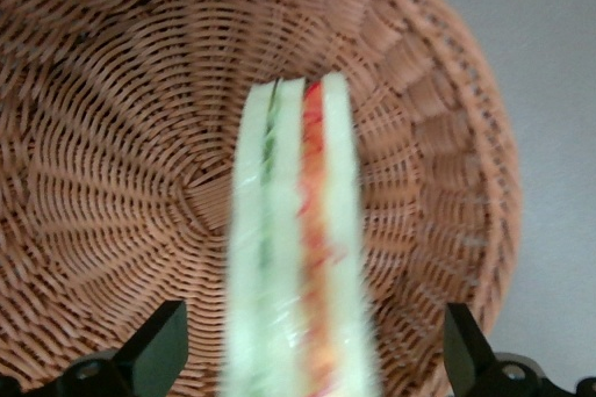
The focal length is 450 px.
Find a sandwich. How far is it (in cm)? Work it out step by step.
Location: (299, 260)
Edge pixels: (228, 247), (363, 247)
Span in pixels = 363 − 228 = 135 px
Physical span ≈ 5.2 cm
Depth = focal length × physical span / span in pixels = 450 × 5.2 / 135 = 17.3 cm
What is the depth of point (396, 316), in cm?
24.9
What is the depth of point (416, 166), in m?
0.245
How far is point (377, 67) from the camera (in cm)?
23.3
